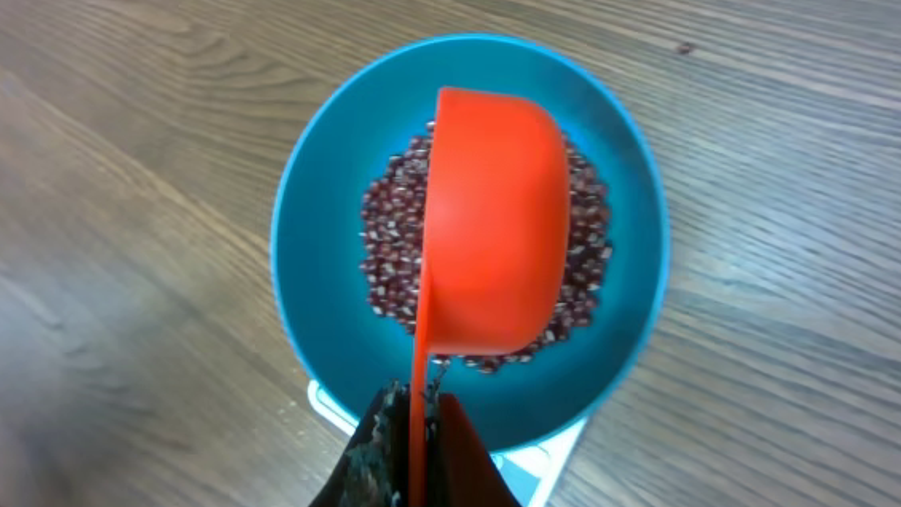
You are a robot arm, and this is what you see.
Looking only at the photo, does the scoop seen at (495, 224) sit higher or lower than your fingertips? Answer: In the photo, the scoop seen at (495, 224) appears higher than the fingertips.
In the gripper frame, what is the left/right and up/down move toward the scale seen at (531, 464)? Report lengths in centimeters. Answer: To line the gripper up with the scale seen at (531, 464) in its own frame, it should move 5.2 centimeters to the right and 14.8 centimeters down.
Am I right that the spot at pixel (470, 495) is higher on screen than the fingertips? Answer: No.
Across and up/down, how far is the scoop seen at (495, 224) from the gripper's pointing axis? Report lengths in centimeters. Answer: Shift 1.2 centimeters to the right and 3.2 centimeters up.
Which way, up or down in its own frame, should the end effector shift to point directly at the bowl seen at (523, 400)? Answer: In the end effector's frame, the vertical direction toward the bowl seen at (523, 400) is down.
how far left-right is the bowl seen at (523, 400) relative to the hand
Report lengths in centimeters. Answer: About 4.0 centimeters to the right.
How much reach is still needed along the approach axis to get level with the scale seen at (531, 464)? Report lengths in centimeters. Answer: Roughly 11.8 centimeters ahead of the tips.
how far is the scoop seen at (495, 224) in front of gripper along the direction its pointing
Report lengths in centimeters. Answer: 1.7 centimeters forward.
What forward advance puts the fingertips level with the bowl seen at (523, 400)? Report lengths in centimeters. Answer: 10.0 centimeters or so.
